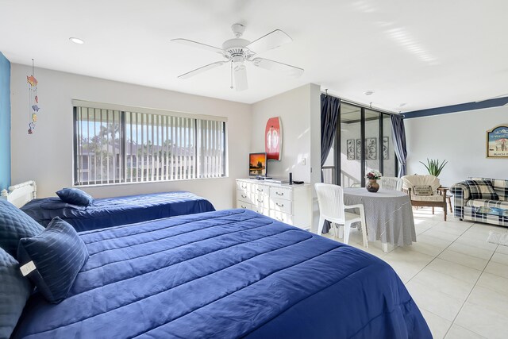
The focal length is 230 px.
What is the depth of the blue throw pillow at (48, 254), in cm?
94.6
